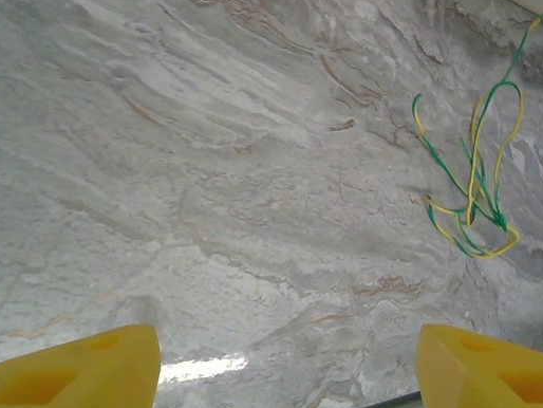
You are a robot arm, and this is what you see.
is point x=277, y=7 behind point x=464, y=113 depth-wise No
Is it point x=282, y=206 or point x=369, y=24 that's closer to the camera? Point x=282, y=206, it seems.
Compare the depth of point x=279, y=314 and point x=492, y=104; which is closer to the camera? Point x=279, y=314 is nearer the lens.
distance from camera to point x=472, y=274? It's about 364 mm away.
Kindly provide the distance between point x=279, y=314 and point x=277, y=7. Best guess: 191 mm.
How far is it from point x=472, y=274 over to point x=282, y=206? It's about 211 mm.
